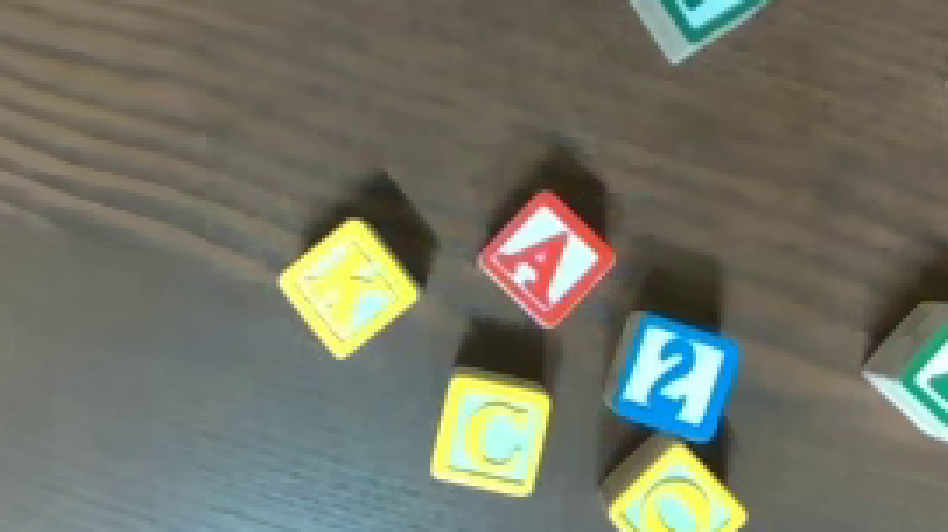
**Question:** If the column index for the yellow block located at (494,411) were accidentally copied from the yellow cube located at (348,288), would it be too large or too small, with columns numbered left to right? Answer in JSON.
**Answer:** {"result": "too small"}

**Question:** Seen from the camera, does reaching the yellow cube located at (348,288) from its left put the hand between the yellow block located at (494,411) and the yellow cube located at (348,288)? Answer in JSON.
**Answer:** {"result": "no"}

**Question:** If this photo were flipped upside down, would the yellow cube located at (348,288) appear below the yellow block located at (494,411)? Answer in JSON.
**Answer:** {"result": "yes"}

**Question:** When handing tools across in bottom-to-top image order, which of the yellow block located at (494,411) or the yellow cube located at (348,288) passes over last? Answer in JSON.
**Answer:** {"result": "the yellow cube"}

